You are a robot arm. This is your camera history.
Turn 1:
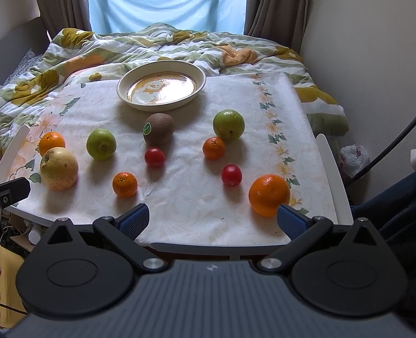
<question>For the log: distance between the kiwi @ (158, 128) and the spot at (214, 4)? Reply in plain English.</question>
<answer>Measured point to point, the kiwi @ (158, 128) and the spot at (214, 4) are 1459 mm apart.</answer>
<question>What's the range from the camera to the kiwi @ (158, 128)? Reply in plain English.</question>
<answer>From the lens, the kiwi @ (158, 128) is about 302 mm away.</answer>
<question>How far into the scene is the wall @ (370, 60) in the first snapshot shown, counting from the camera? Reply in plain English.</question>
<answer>Seen from the camera, the wall @ (370, 60) in the first snapshot shown lies at a depth of 534 mm.</answer>
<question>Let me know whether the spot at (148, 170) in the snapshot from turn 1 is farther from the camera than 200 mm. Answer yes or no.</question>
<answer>Yes.</answer>
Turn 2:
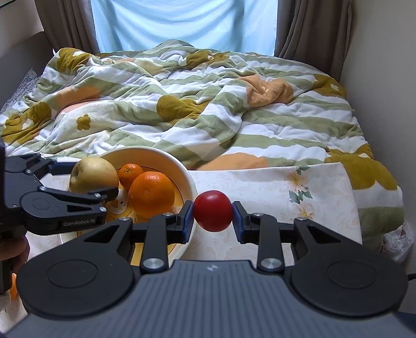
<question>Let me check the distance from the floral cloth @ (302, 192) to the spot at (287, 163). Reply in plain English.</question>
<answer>The floral cloth @ (302, 192) and the spot at (287, 163) are 211 mm apart.</answer>
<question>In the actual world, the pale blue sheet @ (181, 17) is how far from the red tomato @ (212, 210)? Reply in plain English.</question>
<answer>Between the pale blue sheet @ (181, 17) and the red tomato @ (212, 210), the distance is 1362 mm.</answer>
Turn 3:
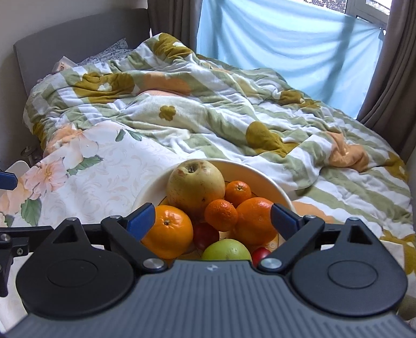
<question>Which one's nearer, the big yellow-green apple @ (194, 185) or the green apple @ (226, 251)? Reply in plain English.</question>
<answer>When the big yellow-green apple @ (194, 185) and the green apple @ (226, 251) are compared by distance to the camera, the closer is the green apple.</answer>
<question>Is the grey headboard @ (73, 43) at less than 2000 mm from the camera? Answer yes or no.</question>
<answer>Yes.</answer>
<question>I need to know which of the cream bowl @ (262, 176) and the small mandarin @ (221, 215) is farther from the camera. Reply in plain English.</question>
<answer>As for the cream bowl @ (262, 176) and the small mandarin @ (221, 215), the farther away is the cream bowl.</answer>
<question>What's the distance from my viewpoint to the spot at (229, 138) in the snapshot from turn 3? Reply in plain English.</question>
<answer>In camera coordinates, the spot at (229, 138) in the snapshot from turn 3 has a depth of 657 mm.</answer>
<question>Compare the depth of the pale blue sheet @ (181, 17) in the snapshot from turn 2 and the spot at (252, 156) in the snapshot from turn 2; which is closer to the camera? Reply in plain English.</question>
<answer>Out of the pale blue sheet @ (181, 17) in the snapshot from turn 2 and the spot at (252, 156) in the snapshot from turn 2, closest to the camera is the spot at (252, 156) in the snapshot from turn 2.</answer>
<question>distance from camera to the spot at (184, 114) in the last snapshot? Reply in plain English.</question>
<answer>The spot at (184, 114) in the last snapshot sits 686 mm from the camera.</answer>
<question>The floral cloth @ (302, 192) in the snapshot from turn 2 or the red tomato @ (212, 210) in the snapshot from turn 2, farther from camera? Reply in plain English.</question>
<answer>In terms of distance to the camera, between the floral cloth @ (302, 192) in the snapshot from turn 2 and the red tomato @ (212, 210) in the snapshot from turn 2 the larger belongs to the floral cloth.</answer>
